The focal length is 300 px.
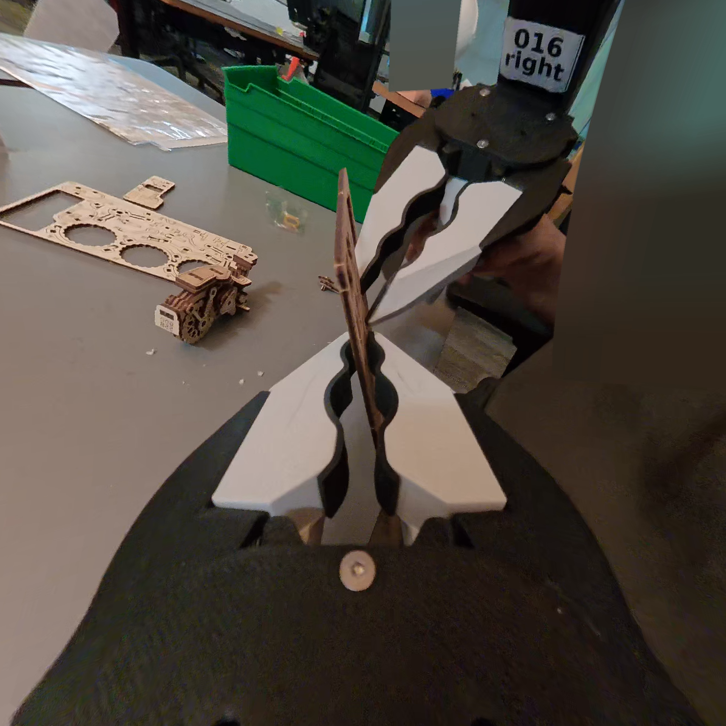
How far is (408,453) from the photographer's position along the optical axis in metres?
0.075

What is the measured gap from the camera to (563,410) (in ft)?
0.762

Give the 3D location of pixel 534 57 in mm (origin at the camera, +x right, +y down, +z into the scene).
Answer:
(87, -155, 155)

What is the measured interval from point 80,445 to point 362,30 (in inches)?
51.67

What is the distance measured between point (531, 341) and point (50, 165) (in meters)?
0.551

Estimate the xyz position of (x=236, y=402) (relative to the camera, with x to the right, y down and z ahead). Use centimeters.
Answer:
(-8.4, 2.7, 20.3)

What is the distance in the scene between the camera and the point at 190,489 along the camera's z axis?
0.067 metres

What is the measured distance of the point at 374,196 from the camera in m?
0.161

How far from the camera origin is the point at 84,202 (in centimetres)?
26.8

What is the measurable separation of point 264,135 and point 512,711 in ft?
1.714

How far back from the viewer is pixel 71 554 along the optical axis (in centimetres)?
12.8

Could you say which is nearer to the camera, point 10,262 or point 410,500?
point 410,500

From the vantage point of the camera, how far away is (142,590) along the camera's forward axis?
0.051m

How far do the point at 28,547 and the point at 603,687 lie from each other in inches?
7.57

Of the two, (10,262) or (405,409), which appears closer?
(405,409)

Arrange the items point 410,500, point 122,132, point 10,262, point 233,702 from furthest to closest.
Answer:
point 122,132
point 10,262
point 410,500
point 233,702

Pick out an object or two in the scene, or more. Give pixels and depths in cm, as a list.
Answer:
- table [78, 393]: 17.0 cm

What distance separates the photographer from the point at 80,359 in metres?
0.183
